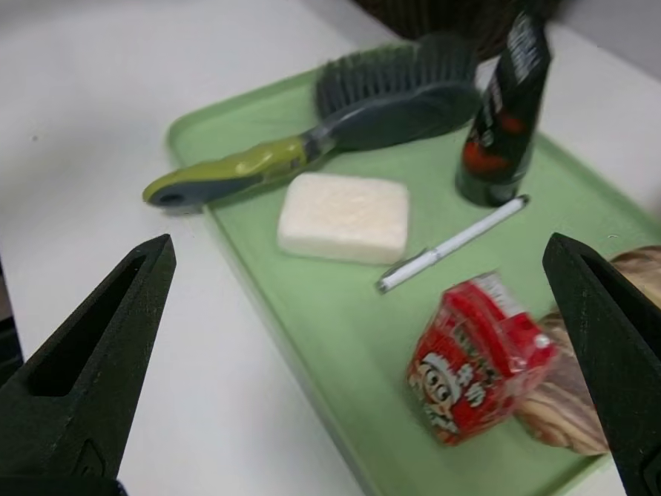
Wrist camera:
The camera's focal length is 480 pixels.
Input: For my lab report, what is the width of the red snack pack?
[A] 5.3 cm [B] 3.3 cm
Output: [A]
